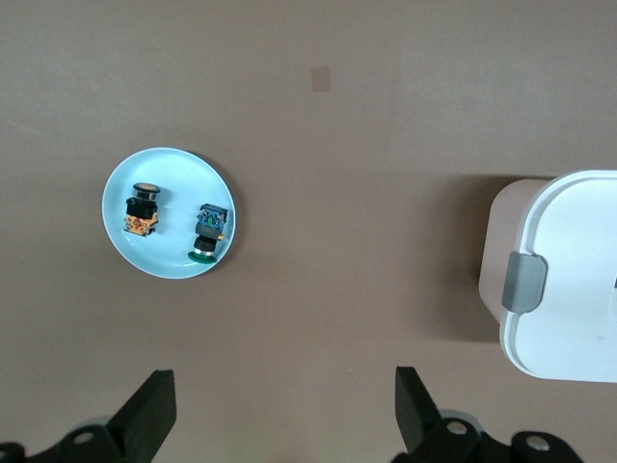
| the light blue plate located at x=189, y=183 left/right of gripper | left |
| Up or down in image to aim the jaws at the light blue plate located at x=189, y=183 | up |
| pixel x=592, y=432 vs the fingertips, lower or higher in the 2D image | lower |
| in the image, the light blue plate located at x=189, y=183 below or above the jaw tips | above |
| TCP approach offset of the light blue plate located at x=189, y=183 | 36.7 centimetres |
